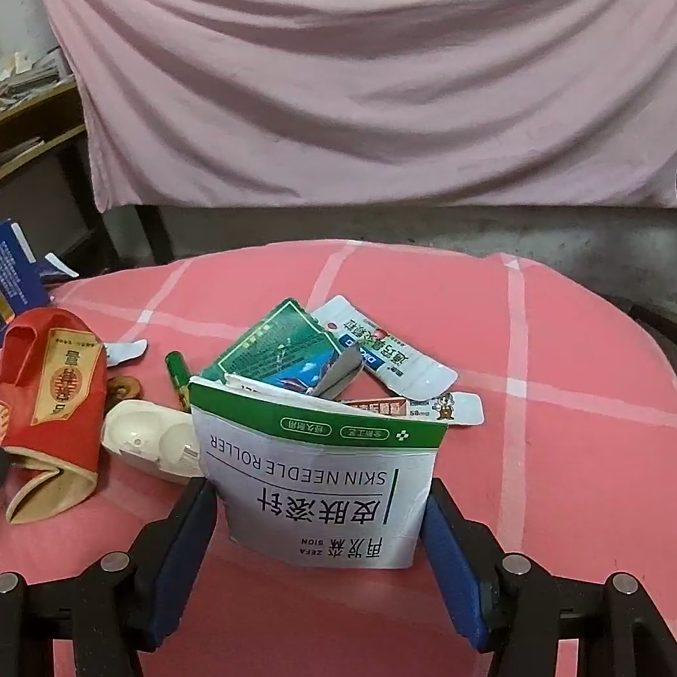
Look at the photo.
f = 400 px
Prompt: Could you tell me the width of the white-and-green packet at <319, 482>? Answer in metres. Just the number.
Response: 0.062

Prompt: What's the distance to the red pouch from the camera position? Answer in metres. Just the number.
Response: 0.146

